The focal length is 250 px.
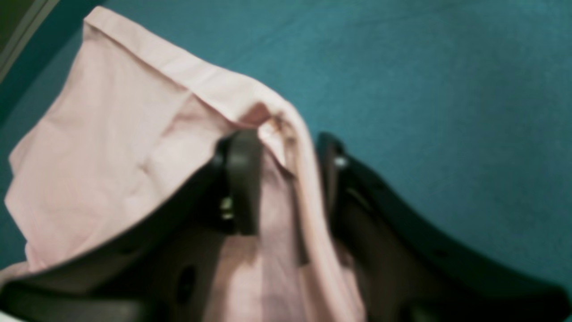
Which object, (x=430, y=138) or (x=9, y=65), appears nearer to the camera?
(x=430, y=138)

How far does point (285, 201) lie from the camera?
0.345 ft

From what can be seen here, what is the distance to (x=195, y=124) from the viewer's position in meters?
0.14

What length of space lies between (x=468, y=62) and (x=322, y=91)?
0.06 meters

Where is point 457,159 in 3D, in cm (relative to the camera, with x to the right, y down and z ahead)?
(6.7, -0.1, 9.6)

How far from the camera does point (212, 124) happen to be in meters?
0.14

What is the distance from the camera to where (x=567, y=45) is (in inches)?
3.47

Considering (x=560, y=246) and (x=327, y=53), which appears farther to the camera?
(x=327, y=53)

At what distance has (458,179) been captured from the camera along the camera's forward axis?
9.4 cm

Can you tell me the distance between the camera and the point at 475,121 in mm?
96

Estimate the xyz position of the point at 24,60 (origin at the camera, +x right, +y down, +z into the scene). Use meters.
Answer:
(-0.301, -0.116, 0.275)

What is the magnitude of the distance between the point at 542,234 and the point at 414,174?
0.144ft

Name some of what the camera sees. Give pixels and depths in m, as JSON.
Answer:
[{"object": "T-shirt", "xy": [111, 148], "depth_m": 0.166}]

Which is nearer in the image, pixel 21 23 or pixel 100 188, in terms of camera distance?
pixel 100 188

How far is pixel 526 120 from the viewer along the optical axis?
0.09m

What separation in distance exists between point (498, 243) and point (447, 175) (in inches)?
1.12

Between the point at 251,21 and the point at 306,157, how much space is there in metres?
0.10

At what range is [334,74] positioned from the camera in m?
0.12
